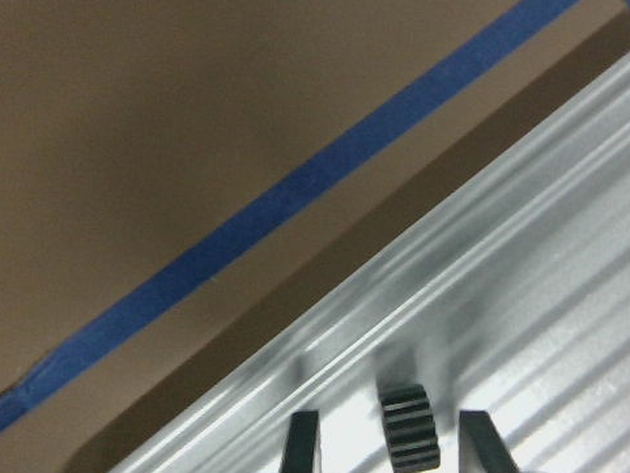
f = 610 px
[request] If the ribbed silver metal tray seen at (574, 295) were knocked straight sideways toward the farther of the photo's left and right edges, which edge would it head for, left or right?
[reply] left
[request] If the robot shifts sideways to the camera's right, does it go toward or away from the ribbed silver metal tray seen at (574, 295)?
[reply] toward
